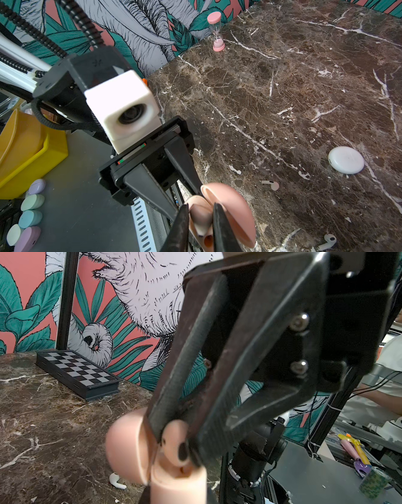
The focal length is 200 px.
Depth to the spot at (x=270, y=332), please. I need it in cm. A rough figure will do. It's about 8 centimeters away.
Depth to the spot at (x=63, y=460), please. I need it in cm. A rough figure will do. It's about 32 centimeters away.
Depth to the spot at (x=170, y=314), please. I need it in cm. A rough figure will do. It's about 72 centimeters away.
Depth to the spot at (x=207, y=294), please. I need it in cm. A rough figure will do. It's about 10 centimeters away.
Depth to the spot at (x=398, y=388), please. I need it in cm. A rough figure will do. It's about 108 centimeters away.
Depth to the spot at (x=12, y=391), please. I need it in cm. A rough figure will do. It's about 42 centimeters away.
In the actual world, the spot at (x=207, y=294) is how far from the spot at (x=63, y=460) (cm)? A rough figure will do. About 37 centimeters, straight-line.
